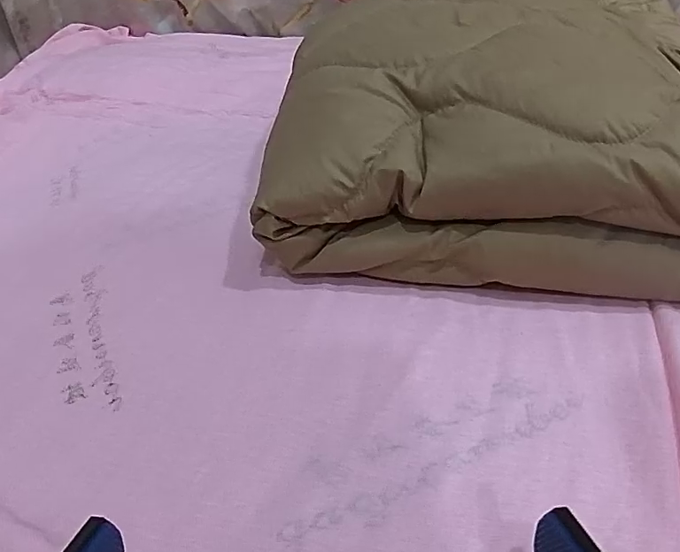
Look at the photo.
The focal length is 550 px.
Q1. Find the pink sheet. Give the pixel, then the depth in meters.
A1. <236, 336>, 0.221 metres

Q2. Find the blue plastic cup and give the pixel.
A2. Not in frame.

